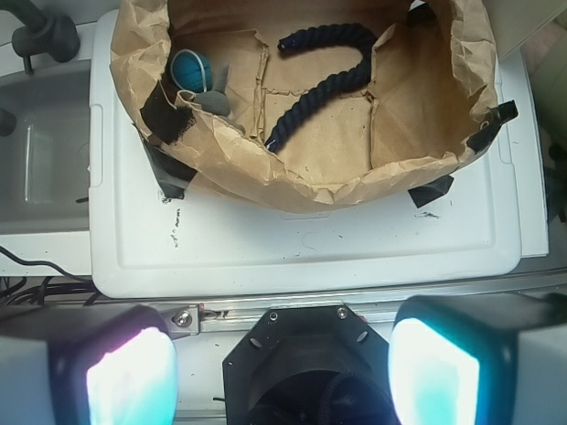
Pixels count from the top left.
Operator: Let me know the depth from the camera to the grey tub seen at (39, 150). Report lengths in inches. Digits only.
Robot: 12.7
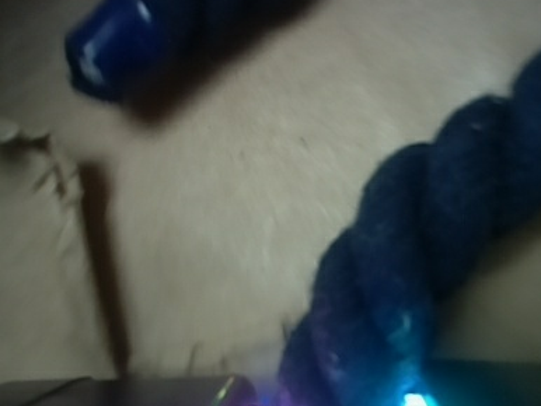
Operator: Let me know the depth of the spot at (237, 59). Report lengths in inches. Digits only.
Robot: 3.1
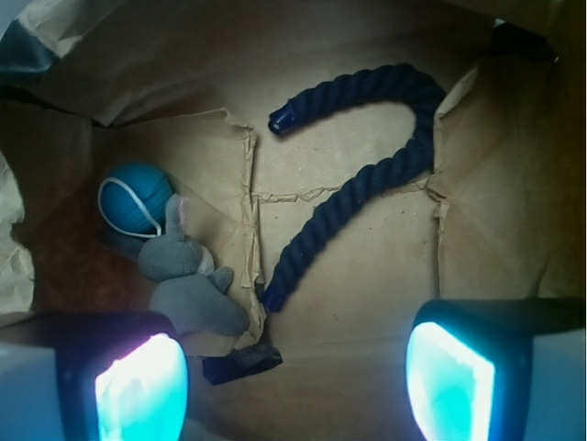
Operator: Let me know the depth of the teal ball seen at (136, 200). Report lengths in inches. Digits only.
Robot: 6.0
